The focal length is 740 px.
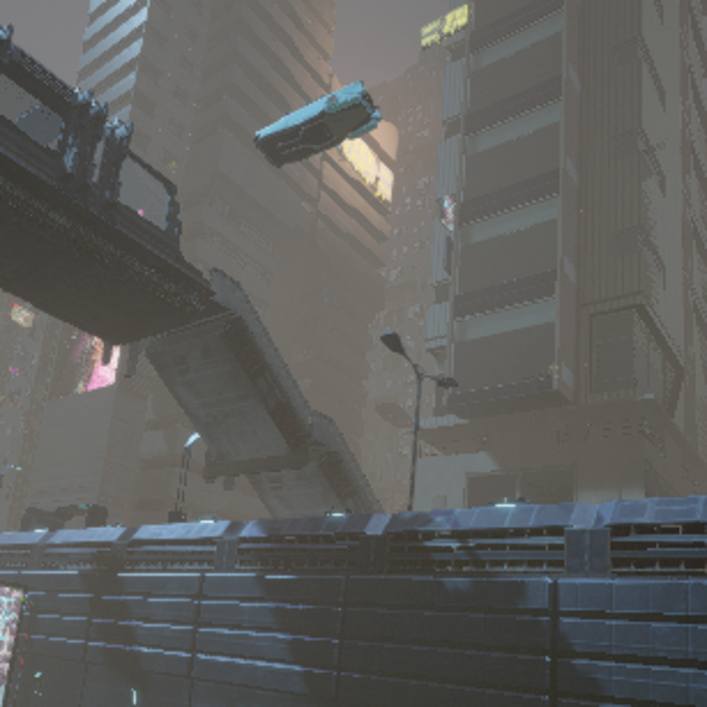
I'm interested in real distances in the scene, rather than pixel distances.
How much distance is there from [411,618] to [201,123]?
51209 millimetres

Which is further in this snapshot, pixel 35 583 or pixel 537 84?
pixel 537 84

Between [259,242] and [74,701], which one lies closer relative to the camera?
[74,701]

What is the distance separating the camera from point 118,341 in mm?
27264

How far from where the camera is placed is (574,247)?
44.4 metres

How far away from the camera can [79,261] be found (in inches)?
874

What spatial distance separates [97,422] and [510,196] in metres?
29.7

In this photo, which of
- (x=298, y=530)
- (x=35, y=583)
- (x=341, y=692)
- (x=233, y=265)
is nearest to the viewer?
(x=341, y=692)

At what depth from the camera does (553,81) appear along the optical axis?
47425 millimetres

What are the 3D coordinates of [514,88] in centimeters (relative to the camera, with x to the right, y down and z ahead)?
(862, -1462, 4913)

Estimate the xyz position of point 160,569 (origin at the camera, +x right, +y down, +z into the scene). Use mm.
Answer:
(-7484, 8382, 26868)

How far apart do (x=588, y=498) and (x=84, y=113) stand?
29465mm

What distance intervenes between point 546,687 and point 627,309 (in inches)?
1127

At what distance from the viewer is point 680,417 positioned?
153ft

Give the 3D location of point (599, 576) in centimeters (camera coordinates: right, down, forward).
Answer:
(580, 550, 1843)

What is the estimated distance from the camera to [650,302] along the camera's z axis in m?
43.3

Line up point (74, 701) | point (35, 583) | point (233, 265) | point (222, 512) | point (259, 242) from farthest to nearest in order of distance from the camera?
point (259, 242) → point (233, 265) → point (222, 512) → point (35, 583) → point (74, 701)

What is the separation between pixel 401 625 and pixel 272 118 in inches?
2109

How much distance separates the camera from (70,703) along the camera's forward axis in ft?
85.0

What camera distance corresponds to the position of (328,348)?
69.7 metres

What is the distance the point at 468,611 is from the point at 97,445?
36.5 meters

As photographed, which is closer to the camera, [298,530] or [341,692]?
[341,692]

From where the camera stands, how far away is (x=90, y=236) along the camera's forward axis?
2181 centimetres
